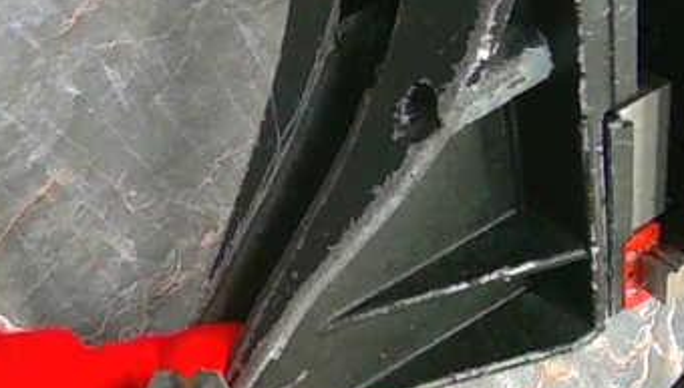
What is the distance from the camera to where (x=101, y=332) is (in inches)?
7.78

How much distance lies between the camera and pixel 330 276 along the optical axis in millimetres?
149

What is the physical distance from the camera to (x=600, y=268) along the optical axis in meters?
0.161

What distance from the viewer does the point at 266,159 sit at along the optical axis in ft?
0.552

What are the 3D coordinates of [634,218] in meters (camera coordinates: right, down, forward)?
(0.049, 0.005, 0.159)

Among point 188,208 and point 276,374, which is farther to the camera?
point 188,208

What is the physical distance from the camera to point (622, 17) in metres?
0.132

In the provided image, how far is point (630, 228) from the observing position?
0.521 ft

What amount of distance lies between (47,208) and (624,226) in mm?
123

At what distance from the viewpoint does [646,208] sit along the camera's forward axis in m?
0.160

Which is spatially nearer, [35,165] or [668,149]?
[668,149]

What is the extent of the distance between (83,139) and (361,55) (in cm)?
8.4

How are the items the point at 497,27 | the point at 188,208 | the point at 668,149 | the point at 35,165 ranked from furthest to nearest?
the point at 188,208
the point at 35,165
the point at 668,149
the point at 497,27

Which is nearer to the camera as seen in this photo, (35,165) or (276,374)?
(276,374)

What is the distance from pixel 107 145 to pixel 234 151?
3.8 centimetres

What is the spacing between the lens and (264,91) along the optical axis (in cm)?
25.0

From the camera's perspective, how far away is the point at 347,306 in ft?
0.521

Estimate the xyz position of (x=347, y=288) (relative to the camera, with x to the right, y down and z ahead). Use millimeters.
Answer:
(0, 17, 156)

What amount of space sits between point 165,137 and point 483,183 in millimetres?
96

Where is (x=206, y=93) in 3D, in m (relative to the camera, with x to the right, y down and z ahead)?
(-0.037, -0.027, 0.236)

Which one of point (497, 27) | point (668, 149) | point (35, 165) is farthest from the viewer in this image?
point (35, 165)

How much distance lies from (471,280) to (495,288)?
13 mm
